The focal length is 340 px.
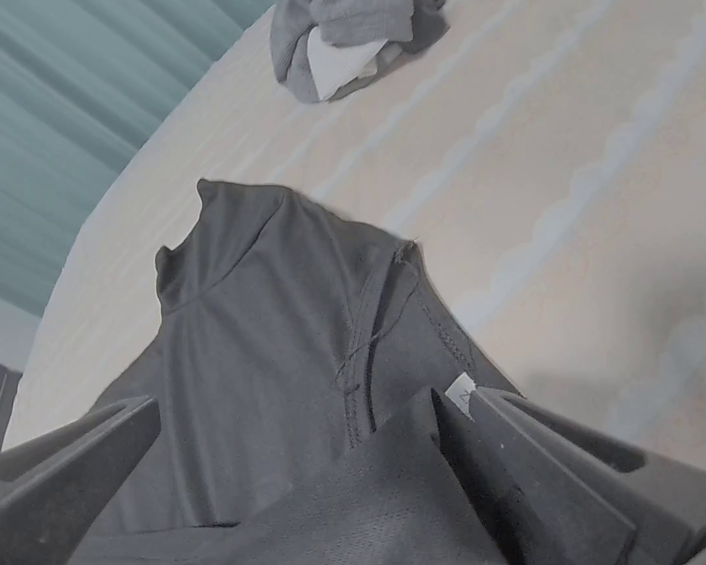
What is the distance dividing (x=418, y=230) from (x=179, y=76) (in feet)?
4.733

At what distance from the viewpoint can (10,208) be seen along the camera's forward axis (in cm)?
121.3

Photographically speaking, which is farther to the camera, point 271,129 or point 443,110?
point 271,129

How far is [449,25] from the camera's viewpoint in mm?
255

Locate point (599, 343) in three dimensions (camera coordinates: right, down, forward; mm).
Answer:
(96, 26, 120)

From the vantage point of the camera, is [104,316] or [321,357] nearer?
[321,357]

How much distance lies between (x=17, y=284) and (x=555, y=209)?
2653 millimetres

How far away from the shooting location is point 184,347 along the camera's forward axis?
10.54 inches

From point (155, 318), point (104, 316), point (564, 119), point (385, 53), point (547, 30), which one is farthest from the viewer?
point (104, 316)

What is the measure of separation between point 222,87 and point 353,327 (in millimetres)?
764

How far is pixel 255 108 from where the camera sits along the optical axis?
44.8cm

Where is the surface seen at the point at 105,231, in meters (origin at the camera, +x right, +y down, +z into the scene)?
(-0.689, -0.125, 0.788)

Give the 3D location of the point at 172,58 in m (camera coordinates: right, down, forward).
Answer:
(-0.714, -0.892, 1.054)

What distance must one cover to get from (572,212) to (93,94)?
164.2cm

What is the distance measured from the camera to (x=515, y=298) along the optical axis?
0.148 meters

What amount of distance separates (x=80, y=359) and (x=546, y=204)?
2.148ft

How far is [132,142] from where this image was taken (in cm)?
124.9

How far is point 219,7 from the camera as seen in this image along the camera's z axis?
97.2 cm

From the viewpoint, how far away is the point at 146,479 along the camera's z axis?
0.229m

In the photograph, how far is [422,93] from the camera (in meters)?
0.239

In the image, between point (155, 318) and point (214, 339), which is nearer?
point (214, 339)

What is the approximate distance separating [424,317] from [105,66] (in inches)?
61.04

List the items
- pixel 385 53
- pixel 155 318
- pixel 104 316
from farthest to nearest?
pixel 104 316
pixel 155 318
pixel 385 53
